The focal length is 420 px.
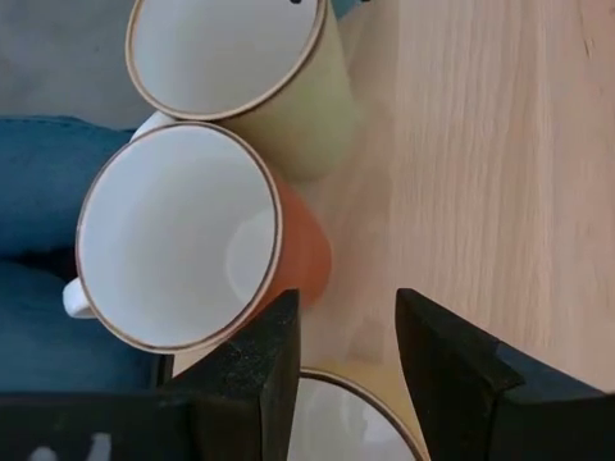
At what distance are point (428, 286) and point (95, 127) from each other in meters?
0.548

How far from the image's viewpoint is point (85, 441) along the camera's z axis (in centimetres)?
3.6

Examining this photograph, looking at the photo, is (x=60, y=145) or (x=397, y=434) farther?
(x=60, y=145)

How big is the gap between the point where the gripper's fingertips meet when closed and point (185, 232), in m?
0.085

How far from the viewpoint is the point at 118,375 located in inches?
19.52

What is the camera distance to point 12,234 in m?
0.564

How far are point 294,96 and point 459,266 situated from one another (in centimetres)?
13.8

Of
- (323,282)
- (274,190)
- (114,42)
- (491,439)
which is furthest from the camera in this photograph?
(114,42)

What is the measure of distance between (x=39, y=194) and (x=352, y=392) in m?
0.567

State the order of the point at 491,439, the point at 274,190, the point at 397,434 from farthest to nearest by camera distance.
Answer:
1. the point at 274,190
2. the point at 397,434
3. the point at 491,439

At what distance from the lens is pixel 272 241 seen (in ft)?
0.498

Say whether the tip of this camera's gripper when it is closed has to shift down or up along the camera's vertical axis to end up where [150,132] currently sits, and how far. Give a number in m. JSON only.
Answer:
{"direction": "up", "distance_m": 0.060}

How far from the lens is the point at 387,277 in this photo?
250 millimetres

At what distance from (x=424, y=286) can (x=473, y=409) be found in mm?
184

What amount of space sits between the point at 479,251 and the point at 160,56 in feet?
0.645

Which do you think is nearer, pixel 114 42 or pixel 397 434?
pixel 397 434

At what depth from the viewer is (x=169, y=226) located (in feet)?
0.546

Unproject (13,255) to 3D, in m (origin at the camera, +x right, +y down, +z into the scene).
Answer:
(-0.412, 0.035, 0.583)

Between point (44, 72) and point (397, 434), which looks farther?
point (44, 72)

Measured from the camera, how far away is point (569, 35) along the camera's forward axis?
28.8cm

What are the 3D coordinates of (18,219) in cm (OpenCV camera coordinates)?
(-38.6, -1.4, 55.6)

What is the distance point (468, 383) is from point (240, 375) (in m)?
0.037

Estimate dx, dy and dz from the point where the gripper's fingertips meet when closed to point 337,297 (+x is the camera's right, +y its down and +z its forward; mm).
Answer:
(6, 22, 148)

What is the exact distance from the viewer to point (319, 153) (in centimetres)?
24.2

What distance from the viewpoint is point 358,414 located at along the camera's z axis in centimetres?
13.4

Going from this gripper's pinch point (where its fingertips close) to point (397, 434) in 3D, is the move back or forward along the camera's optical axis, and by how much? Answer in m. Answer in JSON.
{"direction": "forward", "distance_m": 0.020}

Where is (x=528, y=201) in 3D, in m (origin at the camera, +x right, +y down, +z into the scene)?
(0.129, -0.017, 0.238)
